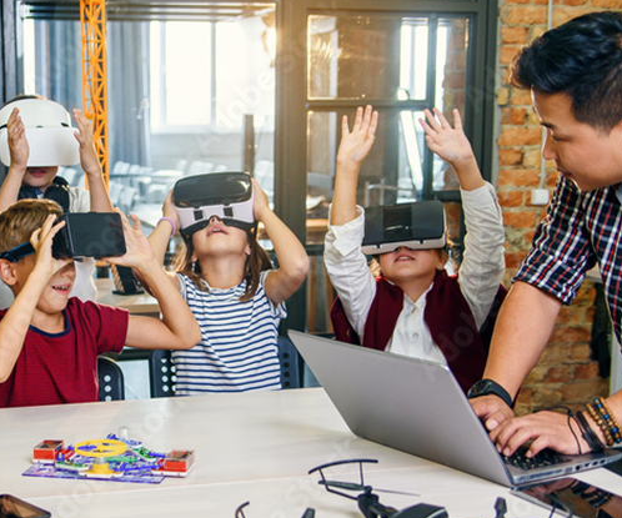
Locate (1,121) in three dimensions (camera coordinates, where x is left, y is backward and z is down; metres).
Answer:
(1.05, -2.76, -0.47)

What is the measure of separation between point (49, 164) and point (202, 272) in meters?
0.72

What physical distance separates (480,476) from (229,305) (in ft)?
3.71

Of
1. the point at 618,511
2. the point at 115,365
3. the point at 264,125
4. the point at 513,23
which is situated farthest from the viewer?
the point at 264,125

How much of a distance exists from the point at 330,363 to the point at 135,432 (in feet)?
1.29

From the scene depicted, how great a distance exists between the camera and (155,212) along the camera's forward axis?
7.38 m

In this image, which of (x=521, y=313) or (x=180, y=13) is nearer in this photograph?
(x=521, y=313)

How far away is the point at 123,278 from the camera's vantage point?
3.31 m

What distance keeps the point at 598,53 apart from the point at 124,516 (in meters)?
1.00

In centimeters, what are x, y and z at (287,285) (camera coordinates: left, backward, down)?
(7, -232, 7)

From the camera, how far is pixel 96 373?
6.30ft

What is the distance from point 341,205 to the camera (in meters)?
2.09

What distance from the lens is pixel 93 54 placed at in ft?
12.8

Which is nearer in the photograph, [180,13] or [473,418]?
[473,418]

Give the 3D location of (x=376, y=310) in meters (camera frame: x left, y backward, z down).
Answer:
(-0.17, -2.17, 0.14)

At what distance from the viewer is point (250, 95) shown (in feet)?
16.6

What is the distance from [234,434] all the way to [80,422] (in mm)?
304

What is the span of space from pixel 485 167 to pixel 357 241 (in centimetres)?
168

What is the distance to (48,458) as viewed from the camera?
132 cm

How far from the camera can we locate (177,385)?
7.18ft

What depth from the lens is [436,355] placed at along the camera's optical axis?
2.10 metres

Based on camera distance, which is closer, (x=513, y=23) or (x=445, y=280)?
(x=445, y=280)

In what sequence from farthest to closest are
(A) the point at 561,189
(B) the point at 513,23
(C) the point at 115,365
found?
(B) the point at 513,23 → (C) the point at 115,365 → (A) the point at 561,189
